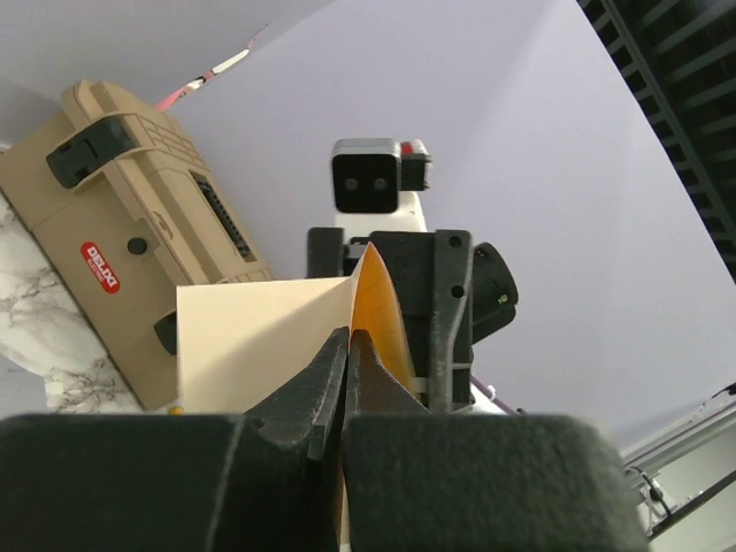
Please tell me the depth of pixel (641, 497) as seen from the camera. (Unit: mm) Roughly is fine. Just the number.
=> 810
Please tell me the depth of pixel (207, 194) as seen from the camera. (Unit: mm) Roughly is fine. Just the number.
=> 724
Please tell me the depth of pixel (389, 250) as seen from the camera. (Unit: mm) Roughly is fine. Just the number.
=> 266
Please tell me the depth of pixel (130, 323) as seen from the camera. (Unit: mm) Roughly is fine. Just the number.
=> 622
